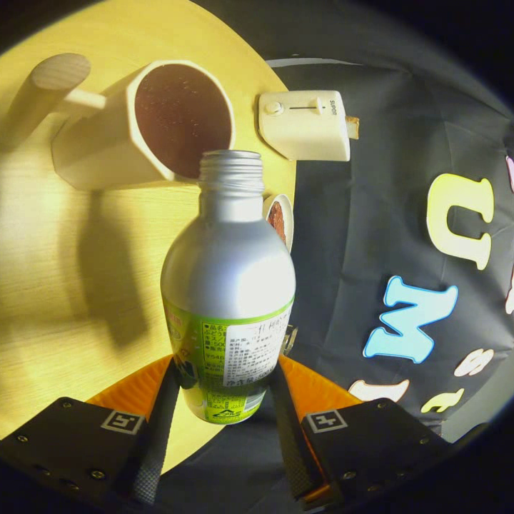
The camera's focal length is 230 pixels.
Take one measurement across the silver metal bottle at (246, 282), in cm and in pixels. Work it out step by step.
Physical span ≈ 5.6 cm
Endpoints: (162, 297), (295, 275)
Span in the image = √((295 - 162)² + (297 - 275)²) = 135 px
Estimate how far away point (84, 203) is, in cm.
17.9
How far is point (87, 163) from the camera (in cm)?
12.0
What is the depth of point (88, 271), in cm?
19.5
